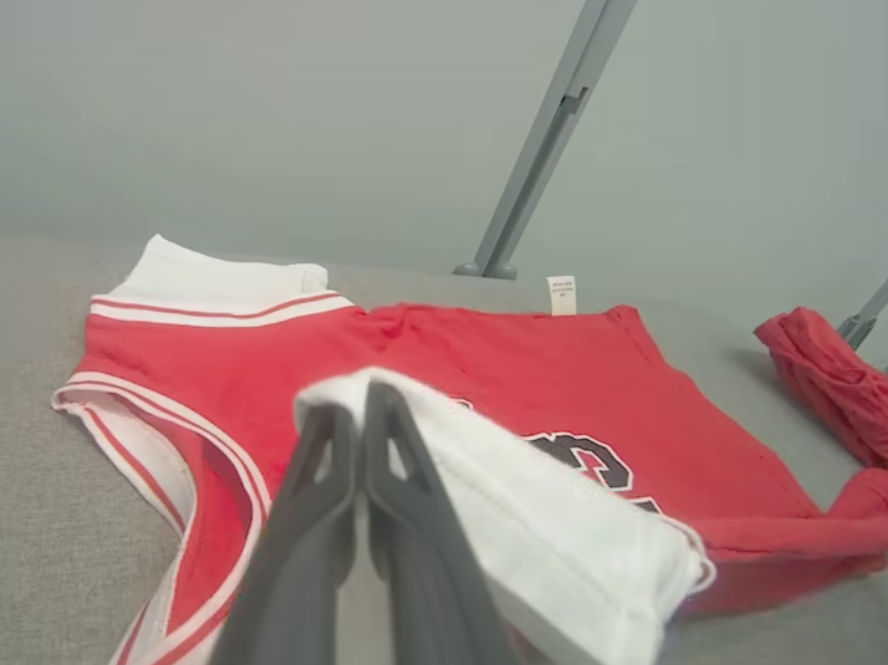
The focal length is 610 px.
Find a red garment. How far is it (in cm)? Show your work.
Position in the image: (886, 421)
Edges: (829, 427), (875, 369)
Apparent size = √((875 - 829)² + (427 - 369)²) = 74 px
Real size ≈ 5.5 cm
Depth = focal length · real size / apparent size = 610 · 5.5 / 74 = 45.3 cm
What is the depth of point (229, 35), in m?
0.591
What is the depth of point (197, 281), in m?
0.400
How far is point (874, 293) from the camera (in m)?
1.266
